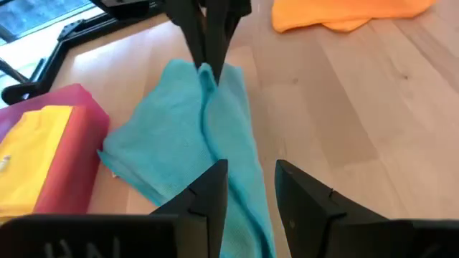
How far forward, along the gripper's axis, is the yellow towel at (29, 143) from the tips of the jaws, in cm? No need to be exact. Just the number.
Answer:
18
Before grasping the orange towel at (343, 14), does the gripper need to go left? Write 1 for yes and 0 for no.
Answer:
0
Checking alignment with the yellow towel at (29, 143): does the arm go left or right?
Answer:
left
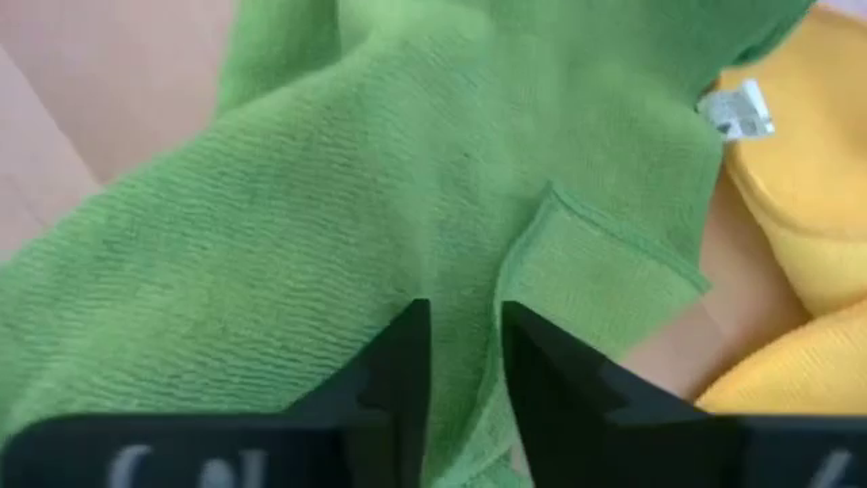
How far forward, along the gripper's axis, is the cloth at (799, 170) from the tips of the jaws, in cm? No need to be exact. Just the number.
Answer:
6
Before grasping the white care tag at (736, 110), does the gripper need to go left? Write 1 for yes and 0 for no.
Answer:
0
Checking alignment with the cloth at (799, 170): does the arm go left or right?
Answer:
right
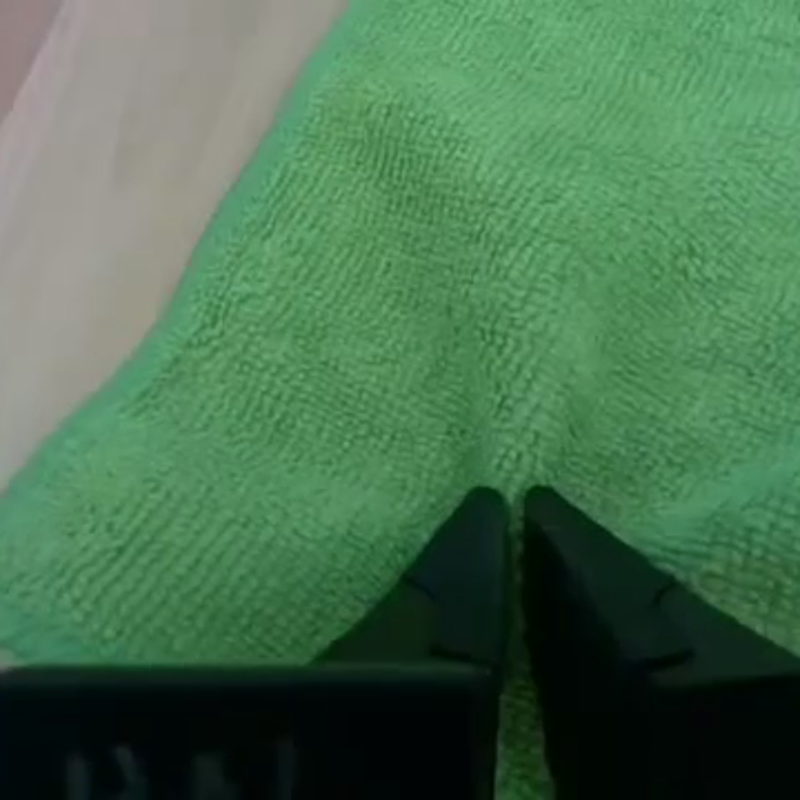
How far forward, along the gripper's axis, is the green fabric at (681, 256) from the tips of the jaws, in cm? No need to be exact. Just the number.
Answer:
2
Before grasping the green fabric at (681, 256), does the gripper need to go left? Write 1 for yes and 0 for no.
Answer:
0
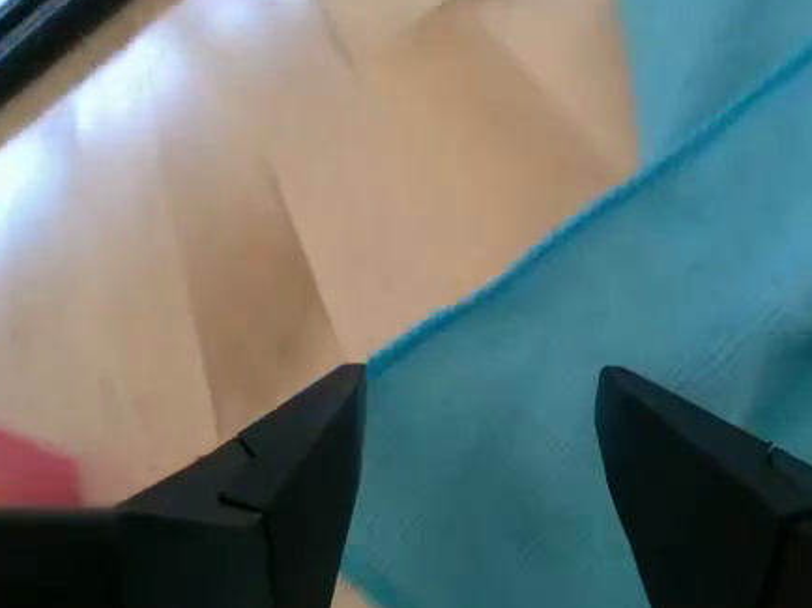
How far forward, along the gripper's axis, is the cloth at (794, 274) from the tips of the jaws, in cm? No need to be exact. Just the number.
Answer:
3
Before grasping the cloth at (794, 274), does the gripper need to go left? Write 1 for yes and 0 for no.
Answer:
0
